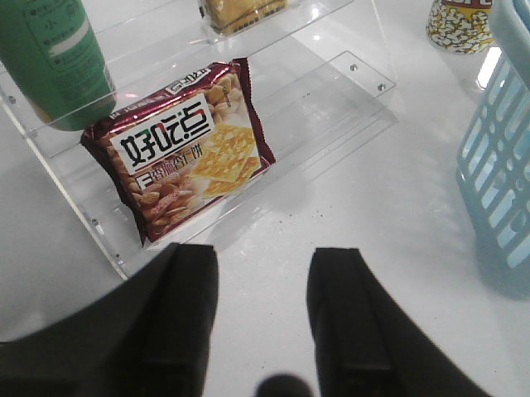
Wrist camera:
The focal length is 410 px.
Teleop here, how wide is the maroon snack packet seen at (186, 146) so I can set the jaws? roughly 13.5 cm
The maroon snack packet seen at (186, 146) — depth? The depth is 33.1 cm.
